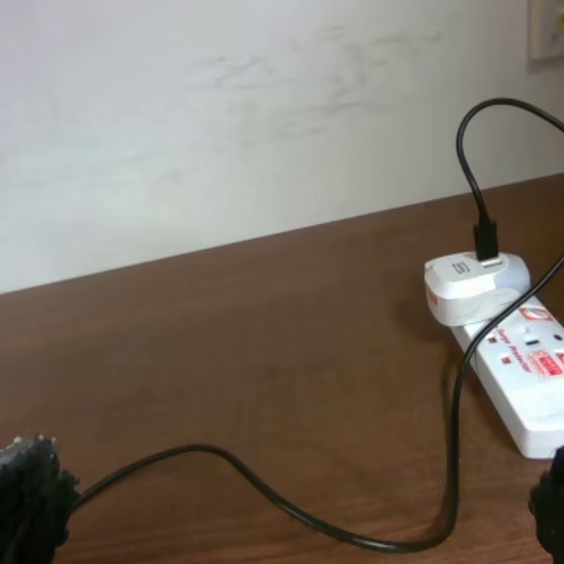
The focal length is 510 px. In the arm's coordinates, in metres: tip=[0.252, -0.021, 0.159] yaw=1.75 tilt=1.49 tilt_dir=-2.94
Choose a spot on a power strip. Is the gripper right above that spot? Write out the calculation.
Power strip: pixel (560, 401)
Where the gripper would land: below the image
Gap right in the image ~ 0.114 m
Gap up in the image ~ 0.151 m
Image right, in the arm's axes = (cos(yaw), sin(yaw)) = (cos(1.75), sin(1.75)) = (-0.178, 0.984)
Image up, in the arm's axes = (-sin(yaw), cos(yaw)) = (-0.984, -0.178)
Move = gap right * image right + gap up * image up = 0.114 * (-0.178, 0.984) + 0.151 * (-0.984, -0.178) = (-0.169, 0.085) m
Goal = tip + move = (0.252, -0.021) + (-0.169, 0.085) = (0.083, 0.064) m
Distance to move = sqrt((-0.169)**2 + 0.085**2) = 0.189 m
Lined up (within 0.02 m)? 0.189 >= 0.02, so no
